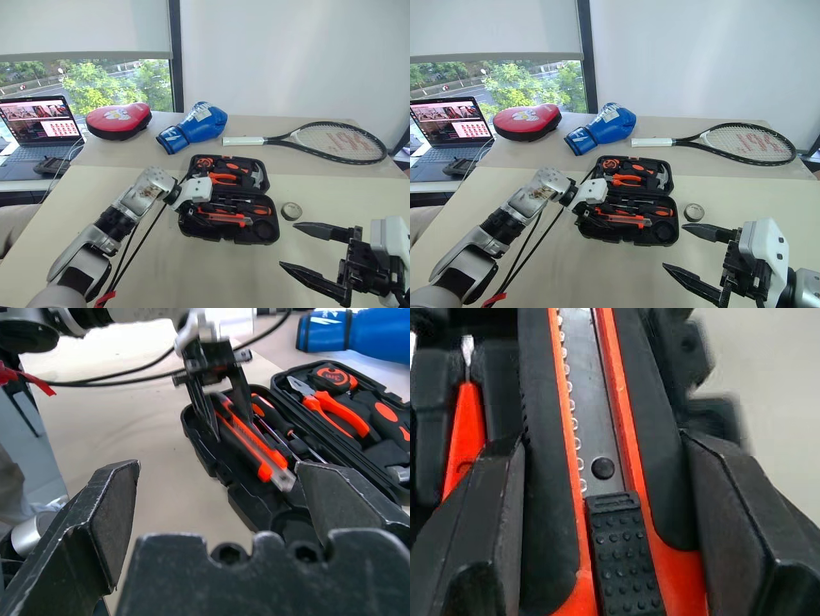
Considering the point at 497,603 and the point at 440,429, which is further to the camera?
the point at 440,429

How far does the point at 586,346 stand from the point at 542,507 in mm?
52

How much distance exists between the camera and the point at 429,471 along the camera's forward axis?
111 millimetres

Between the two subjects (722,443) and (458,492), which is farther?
(722,443)

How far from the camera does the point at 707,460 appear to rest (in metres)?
0.087

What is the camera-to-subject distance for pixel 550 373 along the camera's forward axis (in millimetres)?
109

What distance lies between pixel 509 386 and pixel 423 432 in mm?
28

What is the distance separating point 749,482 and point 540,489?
0.144 ft

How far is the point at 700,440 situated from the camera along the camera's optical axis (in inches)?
3.86

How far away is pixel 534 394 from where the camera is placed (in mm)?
106

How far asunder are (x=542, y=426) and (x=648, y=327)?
46mm

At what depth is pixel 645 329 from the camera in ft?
0.398

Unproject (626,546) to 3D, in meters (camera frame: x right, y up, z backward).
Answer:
(0.002, -0.017, -0.090)

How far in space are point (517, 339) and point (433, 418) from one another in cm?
3.3

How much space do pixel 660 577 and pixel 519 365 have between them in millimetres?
65

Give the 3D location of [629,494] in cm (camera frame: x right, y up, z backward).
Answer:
(0.3, -0.7, -9.6)

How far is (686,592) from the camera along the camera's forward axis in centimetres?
8.9

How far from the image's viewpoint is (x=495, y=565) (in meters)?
0.060

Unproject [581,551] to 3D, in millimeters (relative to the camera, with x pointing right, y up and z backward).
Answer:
(-7, -19, -90)

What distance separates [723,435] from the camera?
11.2cm

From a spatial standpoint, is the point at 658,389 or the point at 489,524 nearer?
the point at 489,524
